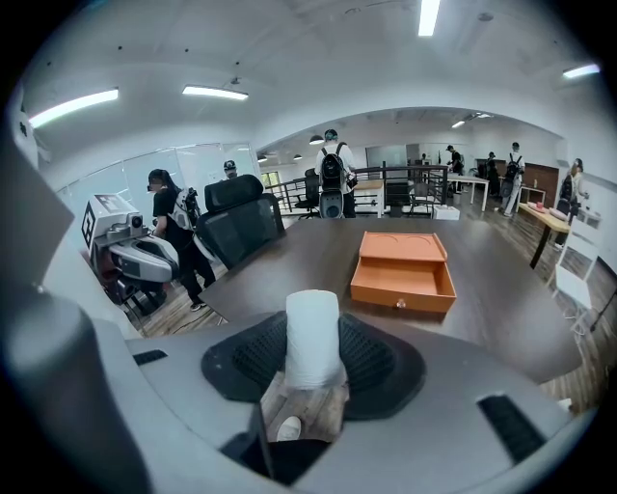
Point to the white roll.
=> [313, 337]
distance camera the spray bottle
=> not in view
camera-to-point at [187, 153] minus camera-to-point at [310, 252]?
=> 164.2 centimeters
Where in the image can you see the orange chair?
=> not visible
